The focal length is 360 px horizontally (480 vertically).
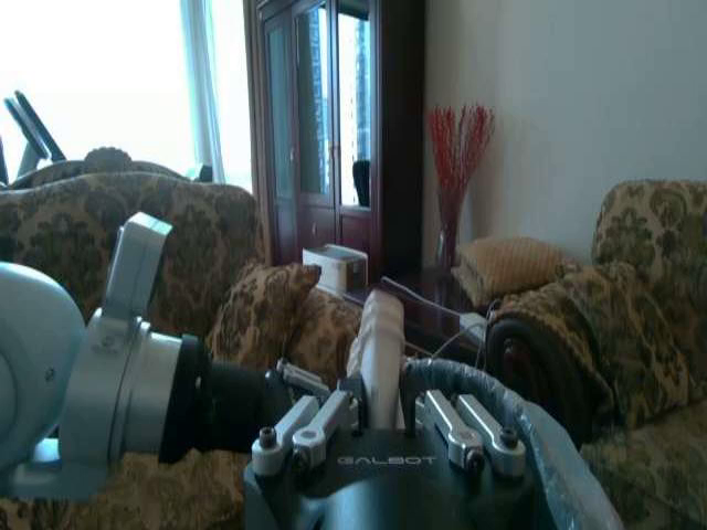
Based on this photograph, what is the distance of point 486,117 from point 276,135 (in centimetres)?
192.0

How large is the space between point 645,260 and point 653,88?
62.0cm

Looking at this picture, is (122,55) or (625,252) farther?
(122,55)

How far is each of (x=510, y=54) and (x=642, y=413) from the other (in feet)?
5.099

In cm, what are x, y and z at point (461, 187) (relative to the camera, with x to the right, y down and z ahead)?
(61.9, -36.4, 213.3)

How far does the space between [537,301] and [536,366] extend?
0.167 m

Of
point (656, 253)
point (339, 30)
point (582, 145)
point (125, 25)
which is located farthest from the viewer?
point (125, 25)

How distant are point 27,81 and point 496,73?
10.275 feet

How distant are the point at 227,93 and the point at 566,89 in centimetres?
271.8

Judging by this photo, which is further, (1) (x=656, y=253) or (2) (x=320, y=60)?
(2) (x=320, y=60)

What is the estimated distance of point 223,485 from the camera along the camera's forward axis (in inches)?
34.15

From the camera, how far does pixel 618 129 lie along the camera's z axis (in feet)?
5.409

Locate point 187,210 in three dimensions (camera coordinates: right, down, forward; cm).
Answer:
(-63.5, -16.3, 133.7)

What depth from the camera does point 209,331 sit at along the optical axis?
4.377ft

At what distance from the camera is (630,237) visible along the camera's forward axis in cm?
138.5

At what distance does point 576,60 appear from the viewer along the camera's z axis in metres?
1.753

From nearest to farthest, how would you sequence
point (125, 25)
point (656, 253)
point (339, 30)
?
point (656, 253)
point (339, 30)
point (125, 25)

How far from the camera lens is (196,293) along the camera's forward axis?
4.347ft

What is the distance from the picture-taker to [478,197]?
7.284ft

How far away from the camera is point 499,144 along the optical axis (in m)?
2.091

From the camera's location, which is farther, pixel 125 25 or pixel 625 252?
pixel 125 25

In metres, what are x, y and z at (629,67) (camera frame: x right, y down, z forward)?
(1.217, -0.672, 1.597)

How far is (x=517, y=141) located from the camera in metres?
2.011
